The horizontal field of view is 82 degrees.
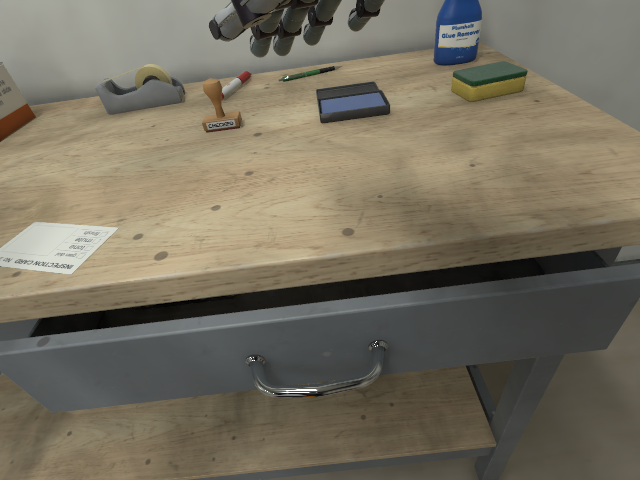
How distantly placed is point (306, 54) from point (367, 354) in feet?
2.34

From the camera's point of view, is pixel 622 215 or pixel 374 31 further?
pixel 374 31

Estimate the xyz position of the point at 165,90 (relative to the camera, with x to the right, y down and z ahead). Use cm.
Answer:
(-30.2, -29.2, 72.6)

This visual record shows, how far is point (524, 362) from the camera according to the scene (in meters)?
0.63

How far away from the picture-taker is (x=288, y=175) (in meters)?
0.47

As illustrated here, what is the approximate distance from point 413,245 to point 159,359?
0.908ft

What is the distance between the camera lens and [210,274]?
35.2cm

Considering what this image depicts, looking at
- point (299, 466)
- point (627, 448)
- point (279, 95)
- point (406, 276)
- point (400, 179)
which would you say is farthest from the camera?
point (627, 448)

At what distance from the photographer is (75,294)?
14.11 inches

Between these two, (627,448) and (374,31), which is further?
(627,448)

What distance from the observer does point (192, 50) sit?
0.83m

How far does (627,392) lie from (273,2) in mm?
1403

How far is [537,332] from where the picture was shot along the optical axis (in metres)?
0.38

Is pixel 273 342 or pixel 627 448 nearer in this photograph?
pixel 273 342

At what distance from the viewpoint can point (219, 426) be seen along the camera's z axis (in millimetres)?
897

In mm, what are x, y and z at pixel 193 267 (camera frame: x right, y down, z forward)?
(-121, 26, 355)

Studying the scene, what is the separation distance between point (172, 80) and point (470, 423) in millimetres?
981

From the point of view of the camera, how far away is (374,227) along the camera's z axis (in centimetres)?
37.0

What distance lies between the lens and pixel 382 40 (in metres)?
0.84

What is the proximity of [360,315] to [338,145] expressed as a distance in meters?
0.26

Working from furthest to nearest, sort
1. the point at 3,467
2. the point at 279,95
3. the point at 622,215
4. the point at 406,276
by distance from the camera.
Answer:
the point at 3,467, the point at 279,95, the point at 406,276, the point at 622,215

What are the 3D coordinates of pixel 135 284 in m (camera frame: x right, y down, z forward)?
(-0.176, 0.043, 0.355)

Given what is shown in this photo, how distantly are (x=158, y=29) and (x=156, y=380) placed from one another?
0.74m
